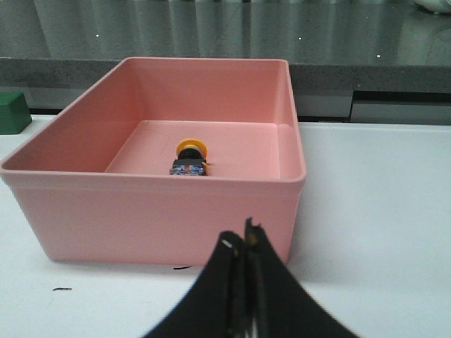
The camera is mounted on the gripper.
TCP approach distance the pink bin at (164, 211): 15.6 centimeters
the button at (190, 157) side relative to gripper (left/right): left
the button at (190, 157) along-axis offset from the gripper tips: 30.2 centimeters
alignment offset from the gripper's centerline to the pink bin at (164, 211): 6.0 centimeters to the left, 7.0 centimeters down
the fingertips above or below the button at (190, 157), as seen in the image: below
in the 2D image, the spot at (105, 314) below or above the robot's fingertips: below
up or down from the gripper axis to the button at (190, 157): down
